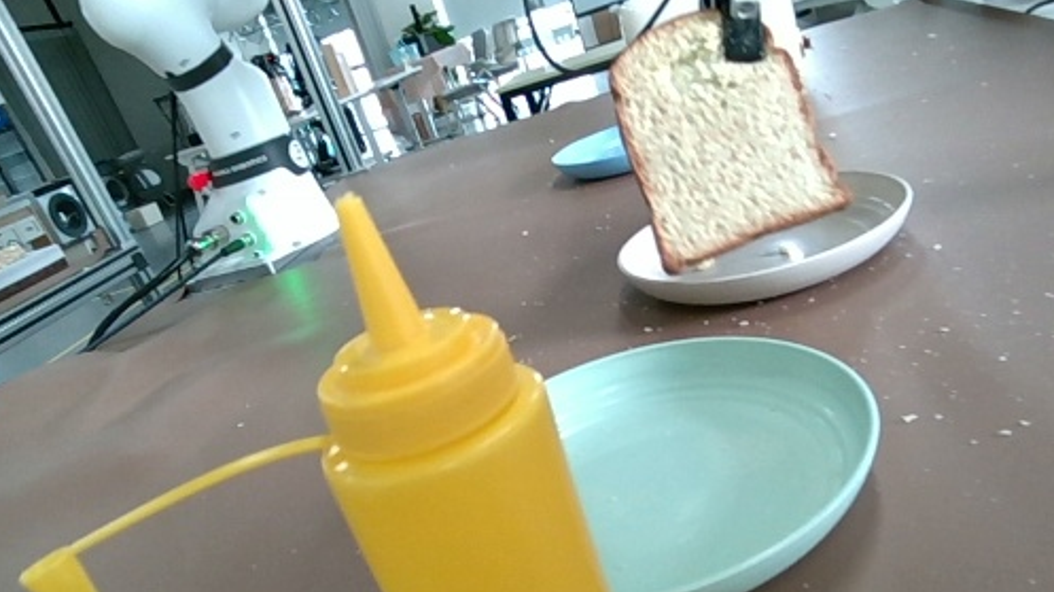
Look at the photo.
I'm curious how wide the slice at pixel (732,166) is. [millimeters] I'd say 111 mm.
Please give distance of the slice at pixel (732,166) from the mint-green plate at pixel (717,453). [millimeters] Looks like 225 mm.
